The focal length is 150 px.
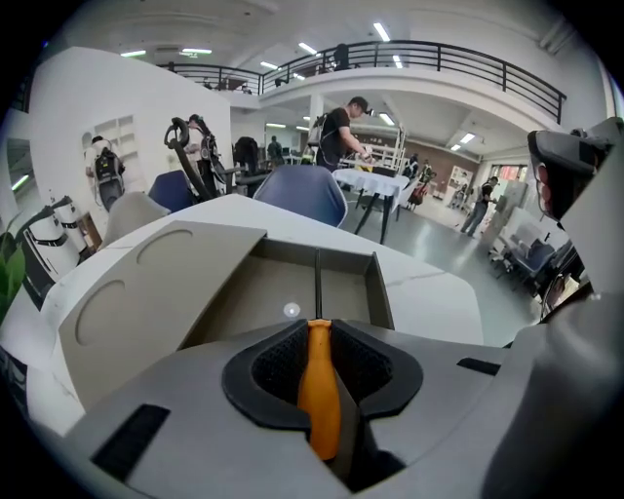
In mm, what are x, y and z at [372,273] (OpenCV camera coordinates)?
(68, 28, 165)

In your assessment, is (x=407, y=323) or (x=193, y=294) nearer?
(x=193, y=294)

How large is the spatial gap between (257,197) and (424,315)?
28.22 inches

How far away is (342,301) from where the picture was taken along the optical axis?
158 millimetres

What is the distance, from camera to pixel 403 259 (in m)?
0.230

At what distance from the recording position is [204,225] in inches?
7.35

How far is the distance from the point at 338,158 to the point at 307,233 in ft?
5.140

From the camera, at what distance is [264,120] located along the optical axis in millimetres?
3944

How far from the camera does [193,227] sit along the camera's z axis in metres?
0.180

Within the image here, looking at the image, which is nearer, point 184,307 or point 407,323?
point 184,307

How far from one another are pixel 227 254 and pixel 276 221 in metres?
0.188

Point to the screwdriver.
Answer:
[319, 385]

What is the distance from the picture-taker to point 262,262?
193 mm

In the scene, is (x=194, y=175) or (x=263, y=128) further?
(x=263, y=128)

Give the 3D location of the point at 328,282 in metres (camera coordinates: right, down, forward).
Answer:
(0.016, 0.041, 0.178)

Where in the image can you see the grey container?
(293, 286)

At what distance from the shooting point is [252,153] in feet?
7.427

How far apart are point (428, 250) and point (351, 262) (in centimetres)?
226.1

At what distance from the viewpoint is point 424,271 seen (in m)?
0.207
